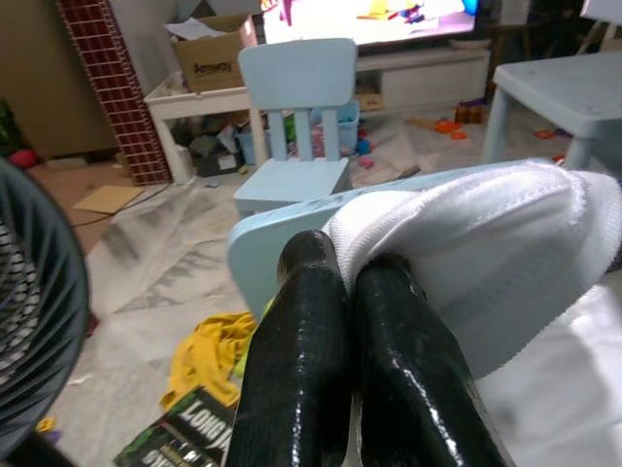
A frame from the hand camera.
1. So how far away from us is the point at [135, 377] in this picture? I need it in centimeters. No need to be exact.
101
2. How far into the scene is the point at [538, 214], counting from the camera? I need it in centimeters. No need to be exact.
8
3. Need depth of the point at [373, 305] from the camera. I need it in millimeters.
65
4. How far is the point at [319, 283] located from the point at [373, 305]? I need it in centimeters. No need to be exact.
1
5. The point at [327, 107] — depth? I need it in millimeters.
1189
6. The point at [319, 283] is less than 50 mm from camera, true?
nope
